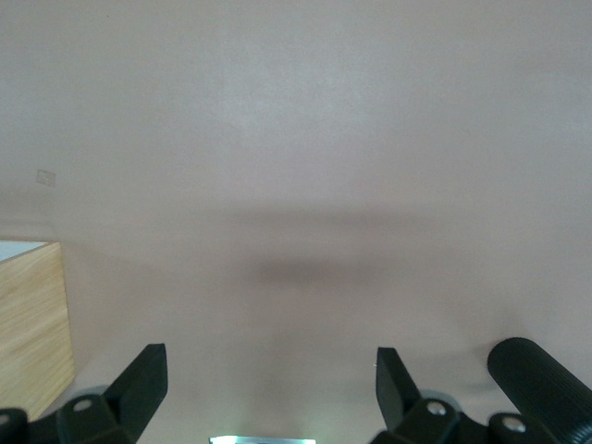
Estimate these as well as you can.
For this image, is the spot at x=525, y=325 less than 100 cm away from the camera? Reply YES or NO. -> YES
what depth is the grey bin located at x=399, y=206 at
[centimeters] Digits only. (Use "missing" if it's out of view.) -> missing
Find the black ribbed cylinder and give the pixel. (Use "missing" if it's out of view.) -> x=541, y=389
How far is the spot at x=127, y=131 from where the picture was taken (centimeters)? Digits only. -> 54.2
